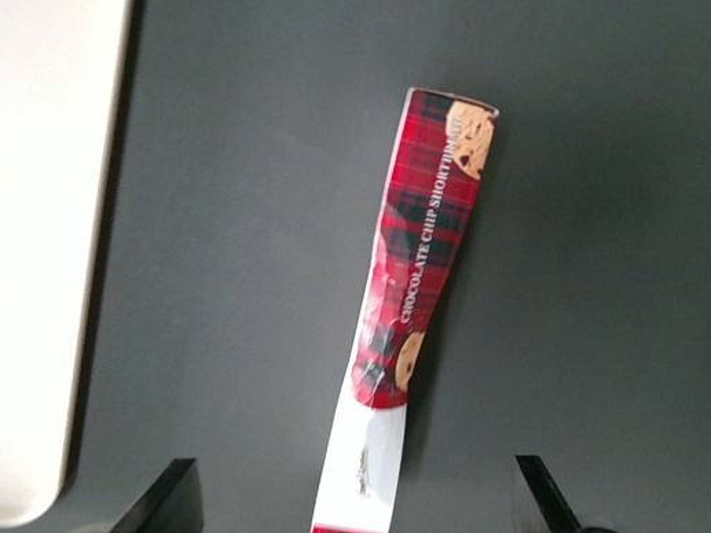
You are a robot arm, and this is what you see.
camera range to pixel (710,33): 11.8 inches
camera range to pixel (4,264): 12.9 inches
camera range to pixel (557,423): 13.5 inches
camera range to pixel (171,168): 12.6 inches
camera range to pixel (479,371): 13.3 inches
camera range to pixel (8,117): 12.2 inches
